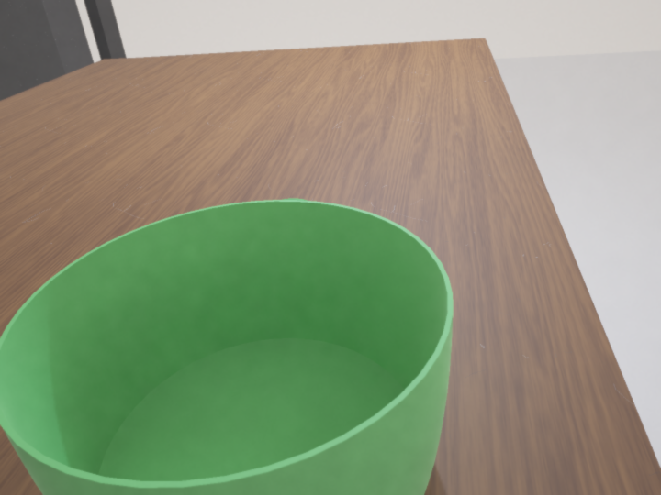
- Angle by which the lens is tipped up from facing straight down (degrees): 60°
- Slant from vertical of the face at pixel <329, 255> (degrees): 2°
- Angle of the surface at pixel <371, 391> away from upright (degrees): 90°
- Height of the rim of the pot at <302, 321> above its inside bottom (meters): 0.082 m
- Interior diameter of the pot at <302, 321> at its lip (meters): 0.158 m
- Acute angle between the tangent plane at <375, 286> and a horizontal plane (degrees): 86°
